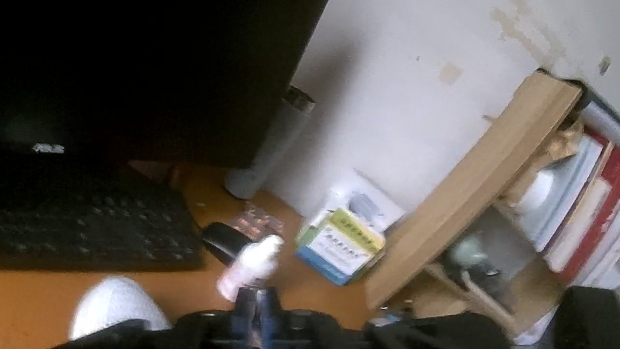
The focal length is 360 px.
Question: Suppose the small white bottle seen at (x=250, y=262) gets towed away from the white shoe. Which side of the small white bottle seen at (x=250, y=262) is at the back, right or left? Return JSON.
Answer: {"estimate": "left"}

Question: If the wrist rolled 180 degrees so the camera is upside down, would the white shoe show up to the left or right of the small white bottle seen at (x=250, y=262)? Return JSON.
Answer: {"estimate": "right"}

Question: If you stood in front of the camera, facing it, which way, left or right, would you turn your head to look straight at the black keyboard seen at (x=27, y=223)? Return JSON.
Answer: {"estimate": "right"}

